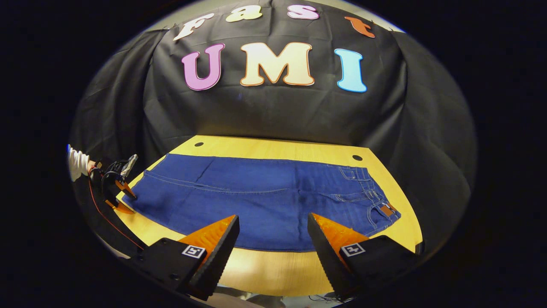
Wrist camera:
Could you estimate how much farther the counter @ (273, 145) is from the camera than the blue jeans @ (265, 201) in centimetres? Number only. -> 35.0
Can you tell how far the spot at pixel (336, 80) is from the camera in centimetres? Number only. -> 52.7
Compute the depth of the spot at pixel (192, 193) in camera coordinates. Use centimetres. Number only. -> 35.2
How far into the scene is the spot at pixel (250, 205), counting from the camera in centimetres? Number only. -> 33.5
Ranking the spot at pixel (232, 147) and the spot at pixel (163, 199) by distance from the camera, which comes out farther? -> spot at pixel (232, 147)
